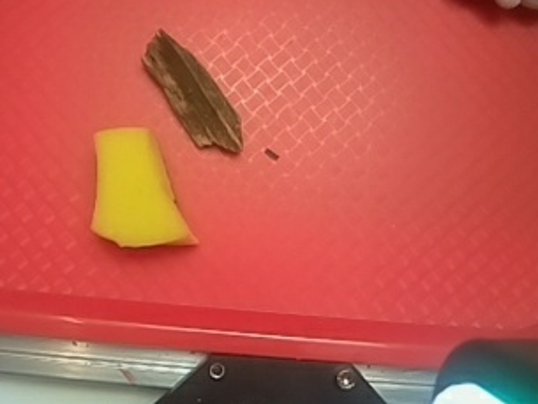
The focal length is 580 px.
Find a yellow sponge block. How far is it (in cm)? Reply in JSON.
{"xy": [136, 191], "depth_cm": 25.7}
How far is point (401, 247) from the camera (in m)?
0.28
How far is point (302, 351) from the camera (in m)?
0.27
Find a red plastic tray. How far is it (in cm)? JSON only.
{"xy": [422, 279], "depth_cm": 28.0}
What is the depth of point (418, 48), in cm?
29.0
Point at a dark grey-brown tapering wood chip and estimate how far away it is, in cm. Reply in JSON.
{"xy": [193, 90], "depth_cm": 27.4}
